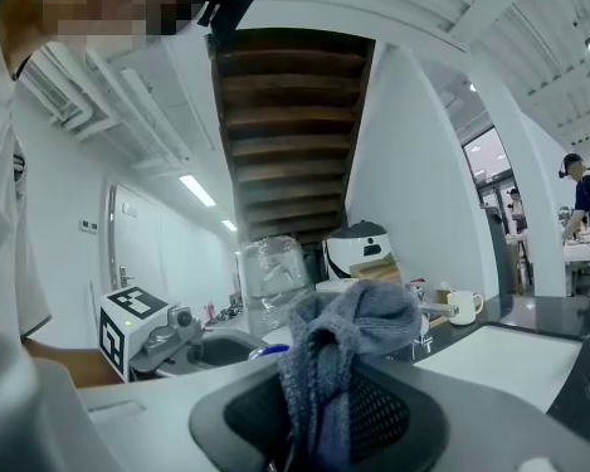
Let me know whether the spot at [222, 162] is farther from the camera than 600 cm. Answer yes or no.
no

